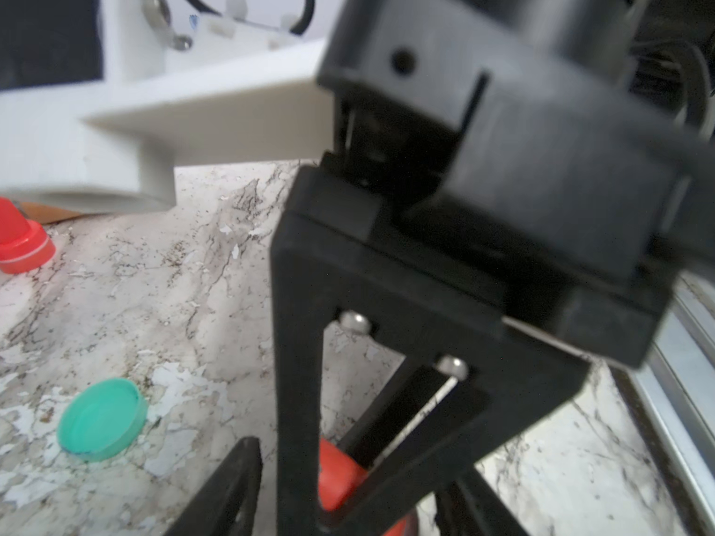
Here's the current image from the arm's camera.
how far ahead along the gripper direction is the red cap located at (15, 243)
around 89 millimetres

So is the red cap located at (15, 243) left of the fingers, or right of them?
left

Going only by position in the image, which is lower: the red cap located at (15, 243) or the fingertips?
the fingertips

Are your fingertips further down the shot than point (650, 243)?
yes

